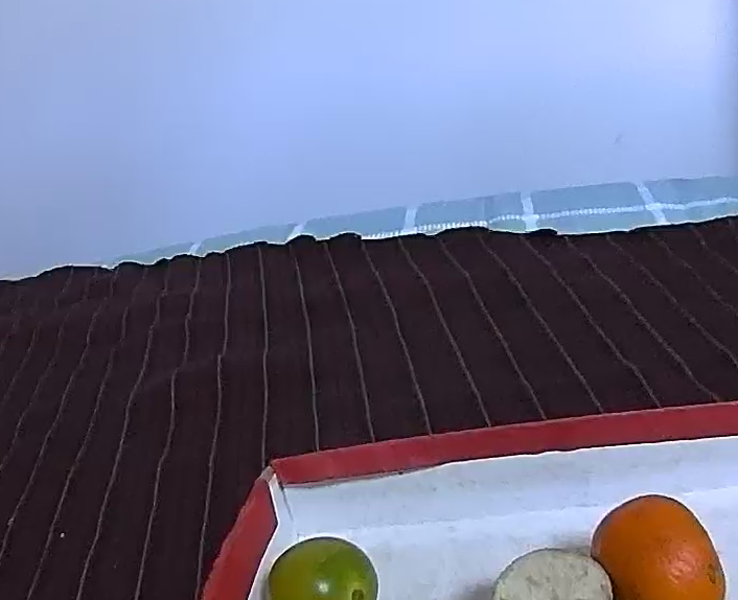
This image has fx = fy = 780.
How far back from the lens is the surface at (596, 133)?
0.804 m from the camera.

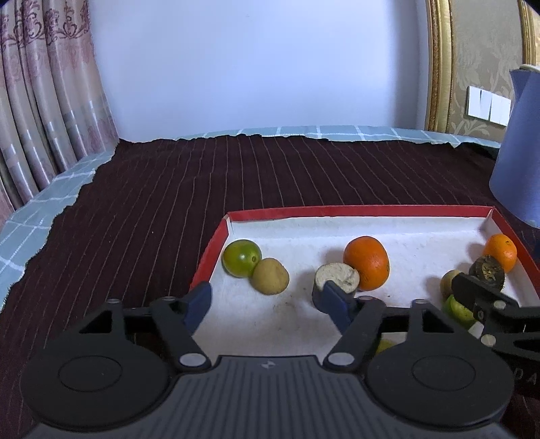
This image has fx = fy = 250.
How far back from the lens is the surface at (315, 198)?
0.311 m from the camera.

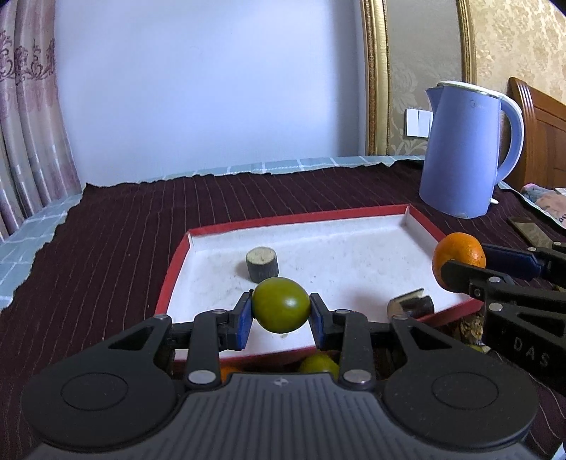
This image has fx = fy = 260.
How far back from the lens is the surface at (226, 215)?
0.425 m from the camera.

